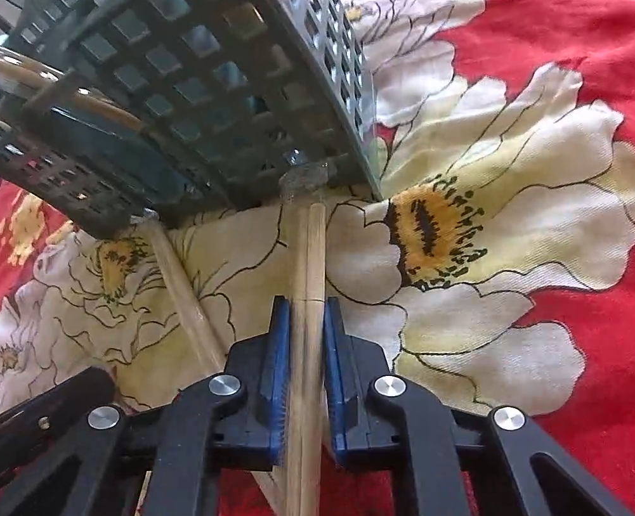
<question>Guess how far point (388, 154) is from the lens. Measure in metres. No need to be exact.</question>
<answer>Approximately 0.14 metres.</answer>
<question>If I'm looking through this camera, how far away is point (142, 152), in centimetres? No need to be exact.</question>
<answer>Approximately 13 centimetres.</answer>
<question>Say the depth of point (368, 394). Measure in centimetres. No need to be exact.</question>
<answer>Approximately 8 centimetres.</answer>
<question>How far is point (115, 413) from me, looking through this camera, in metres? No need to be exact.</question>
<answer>Approximately 0.07 metres.</answer>
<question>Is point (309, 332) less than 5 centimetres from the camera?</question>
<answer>Nope.</answer>
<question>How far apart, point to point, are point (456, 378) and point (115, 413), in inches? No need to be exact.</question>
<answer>Approximately 3 inches.</answer>
